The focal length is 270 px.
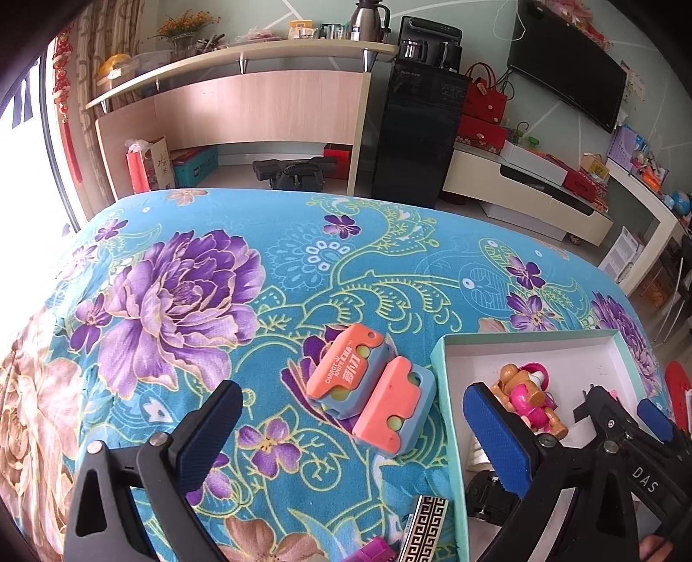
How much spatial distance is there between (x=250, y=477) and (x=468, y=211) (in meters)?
1.492

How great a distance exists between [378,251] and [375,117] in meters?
1.200

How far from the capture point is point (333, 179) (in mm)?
1252

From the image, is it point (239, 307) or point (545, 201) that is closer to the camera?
point (239, 307)

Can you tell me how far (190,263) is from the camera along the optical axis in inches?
9.75

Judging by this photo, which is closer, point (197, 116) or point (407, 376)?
point (407, 376)

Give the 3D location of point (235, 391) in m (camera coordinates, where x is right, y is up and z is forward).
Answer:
(-0.048, -0.036, 0.100)

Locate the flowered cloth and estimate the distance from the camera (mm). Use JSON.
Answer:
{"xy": [173, 281], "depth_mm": 230}

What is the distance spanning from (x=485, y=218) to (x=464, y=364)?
1.371m

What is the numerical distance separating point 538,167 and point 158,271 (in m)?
1.580

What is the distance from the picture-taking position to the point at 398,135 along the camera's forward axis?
0.966 metres

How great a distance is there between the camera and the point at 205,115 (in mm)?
991

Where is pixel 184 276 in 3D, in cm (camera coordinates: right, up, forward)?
(-17.3, 3.0, 23.6)

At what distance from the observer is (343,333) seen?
199mm

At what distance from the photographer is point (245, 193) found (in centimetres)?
34.6

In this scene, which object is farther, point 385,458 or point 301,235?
point 301,235

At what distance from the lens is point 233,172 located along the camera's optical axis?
4.353 ft

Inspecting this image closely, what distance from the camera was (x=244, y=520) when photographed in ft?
0.377
